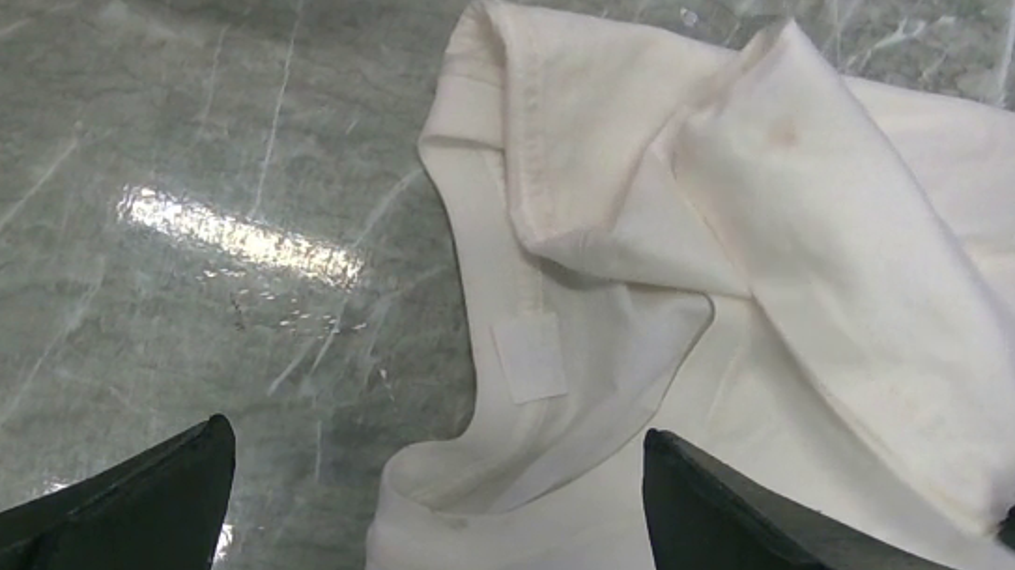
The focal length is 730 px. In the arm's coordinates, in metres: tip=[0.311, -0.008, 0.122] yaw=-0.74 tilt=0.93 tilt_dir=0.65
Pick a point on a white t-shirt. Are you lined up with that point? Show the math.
White t-shirt: pixel (789, 266)
Where the gripper would land if lowered straight down: (377, 413)
Offset right in the image ≈ 0.134 m
Offset up in the image ≈ 0.052 m
Image right, in the arm's axes = (cos(yaw), sin(yaw)) = (cos(-0.74), sin(-0.74)) = (0.738, -0.674)
Image up, in the arm's axes = (-sin(yaw), cos(yaw)) = (0.674, 0.738)
Move = offset right · image right + offset up · image up = 0.134 · (0.738, -0.674) + 0.052 · (0.674, 0.738) = (0.134, -0.052) m
New position = tip + move = (0.311, -0.008) + (0.134, -0.052) = (0.445, -0.060) m
Distance to move = √(0.134² + (-0.052)²) = 0.144 m
Lined up (within 0.02 m)? 0.144 ≥ 0.02, so no
